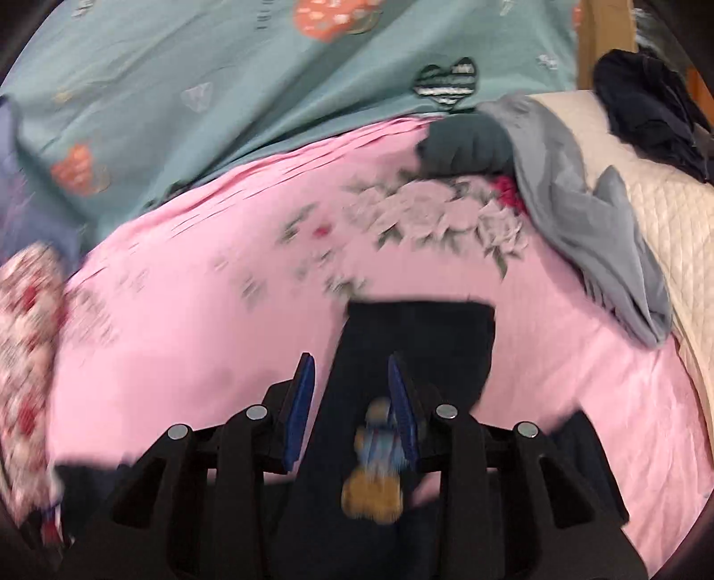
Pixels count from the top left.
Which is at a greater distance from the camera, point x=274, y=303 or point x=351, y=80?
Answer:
point x=351, y=80
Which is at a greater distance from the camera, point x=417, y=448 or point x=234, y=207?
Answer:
point x=234, y=207
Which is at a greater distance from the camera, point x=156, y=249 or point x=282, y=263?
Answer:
point x=156, y=249
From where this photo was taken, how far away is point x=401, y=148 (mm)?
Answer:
375
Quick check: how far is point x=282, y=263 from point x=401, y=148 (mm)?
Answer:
250
